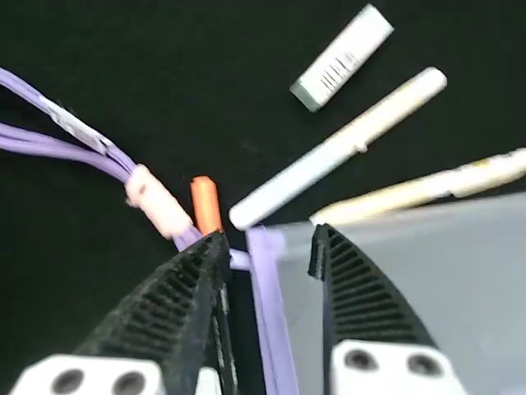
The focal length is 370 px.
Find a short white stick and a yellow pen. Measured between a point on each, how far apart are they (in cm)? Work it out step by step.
Short white stick: pixel (342, 58), depth ≈ 19.9 cm
Yellow pen: pixel (426, 190), depth ≈ 21.1 cm
Difference in the image plane ≈ 8.7 cm
Depth difference = 21.1 - 19.9 = 1.2 cm
Straight-line distance = sqrt(difference in the image plane^2 + depth difference^2) = sqrt(8.7^2 + 1.2^2) = 8.8 cm
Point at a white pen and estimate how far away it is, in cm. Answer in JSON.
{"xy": [337, 152], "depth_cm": 20.4}
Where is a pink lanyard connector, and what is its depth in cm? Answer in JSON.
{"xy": [157, 201], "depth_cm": 18.4}
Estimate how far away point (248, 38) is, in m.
0.206
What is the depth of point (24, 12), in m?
0.193
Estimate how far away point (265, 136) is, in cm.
20.5
